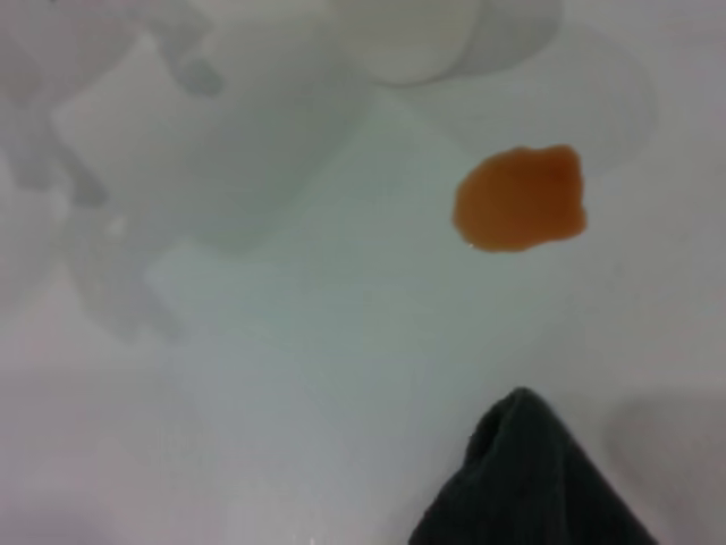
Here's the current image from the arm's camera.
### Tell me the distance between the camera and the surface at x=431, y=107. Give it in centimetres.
26.5

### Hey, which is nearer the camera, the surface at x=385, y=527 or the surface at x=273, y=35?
surface at x=385, y=527

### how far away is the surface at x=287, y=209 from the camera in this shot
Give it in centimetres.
25.8

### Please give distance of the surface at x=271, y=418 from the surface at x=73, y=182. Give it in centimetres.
12.4

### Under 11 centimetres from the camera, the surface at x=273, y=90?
No.

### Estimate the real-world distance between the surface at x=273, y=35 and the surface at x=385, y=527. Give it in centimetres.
19.4

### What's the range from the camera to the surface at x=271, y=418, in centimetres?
23.4

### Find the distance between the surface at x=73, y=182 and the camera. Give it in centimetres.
27.0

